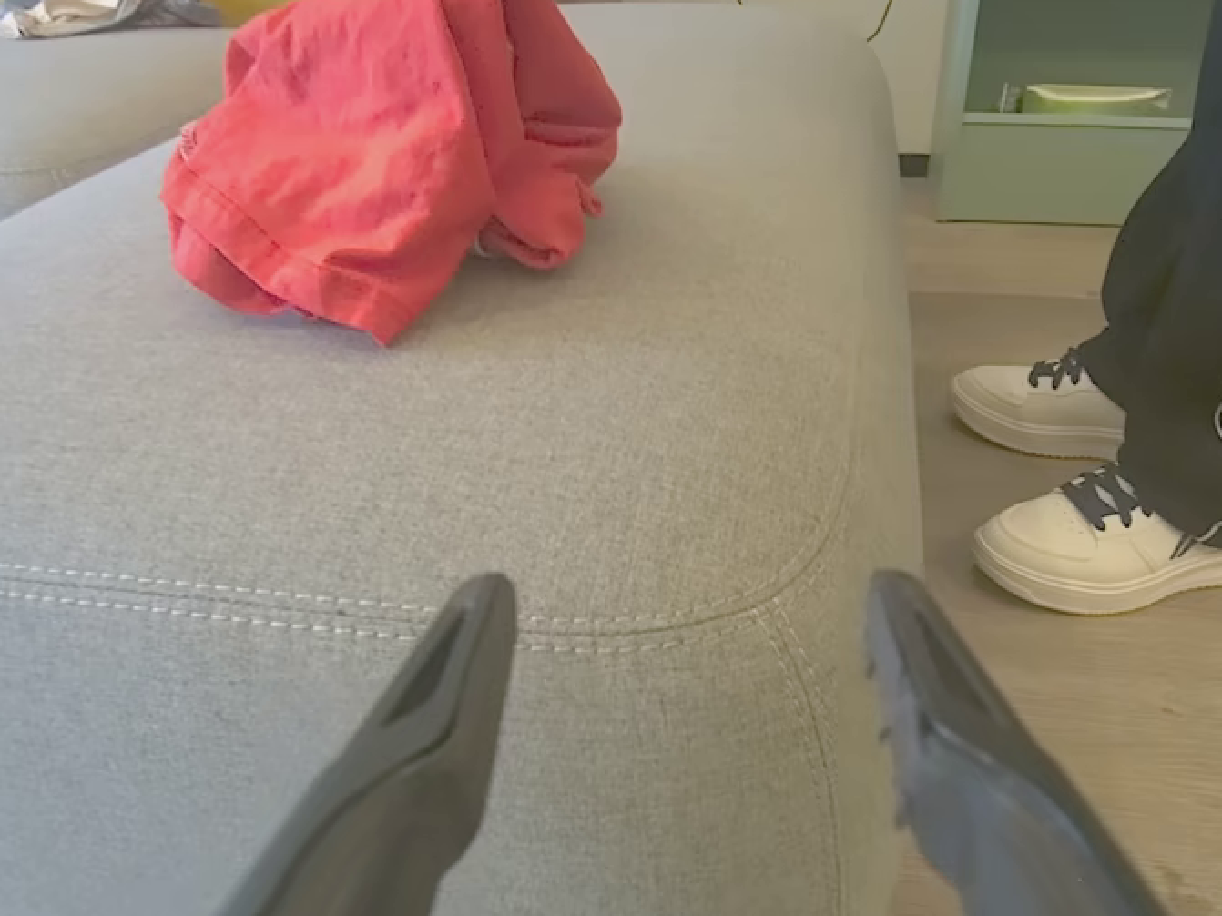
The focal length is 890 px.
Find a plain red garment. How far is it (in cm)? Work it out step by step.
Location: (408, 130)
Endpoints: (171, 247), (591, 58)
Size in the image = sqrt((591 - 171)**2 + (247 - 58)**2) = 461 px
Actual size ~ 17.8 cm
Distance from the camera = focal length * actual size / size in the image = 890 * 17.8 / 461 = 34.4 cm
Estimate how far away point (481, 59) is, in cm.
31.9
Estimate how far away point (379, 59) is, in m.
0.320
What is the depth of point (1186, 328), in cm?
64.7
